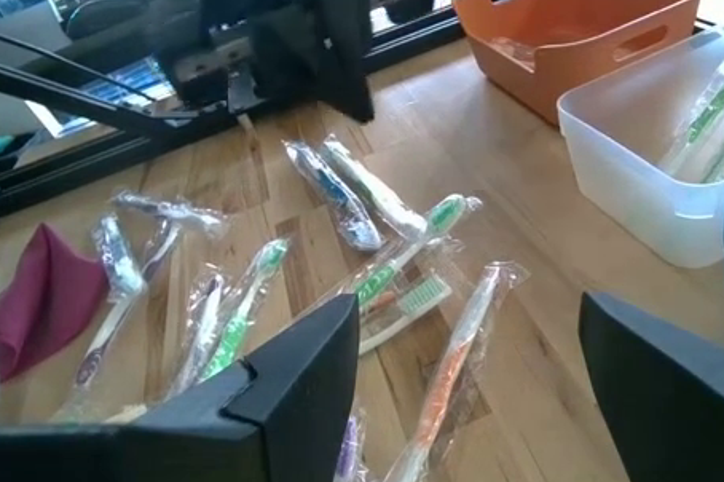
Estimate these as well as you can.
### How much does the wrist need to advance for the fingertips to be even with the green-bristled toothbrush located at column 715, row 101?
23.8cm

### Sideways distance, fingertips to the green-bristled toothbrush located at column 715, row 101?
17.1cm right

